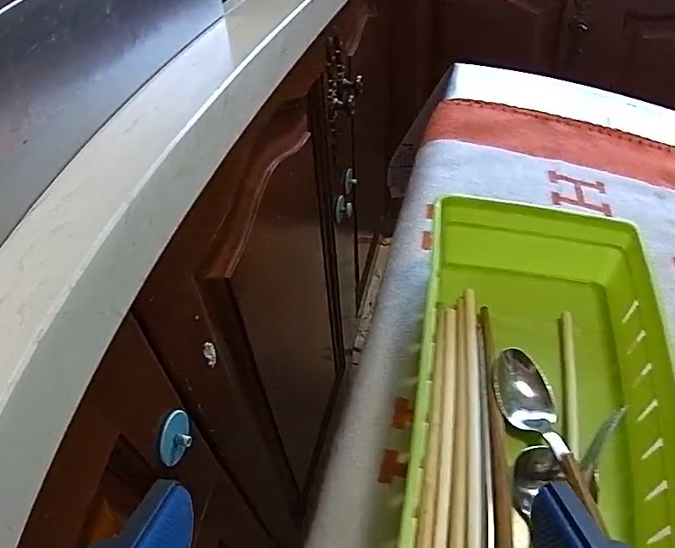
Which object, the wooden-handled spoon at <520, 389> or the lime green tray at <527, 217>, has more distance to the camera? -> lime green tray
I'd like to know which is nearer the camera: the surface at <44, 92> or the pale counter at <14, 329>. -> pale counter at <14, 329>
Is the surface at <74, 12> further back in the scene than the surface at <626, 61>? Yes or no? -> No
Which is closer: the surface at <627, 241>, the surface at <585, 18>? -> surface at <627, 241>
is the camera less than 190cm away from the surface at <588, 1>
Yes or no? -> Yes
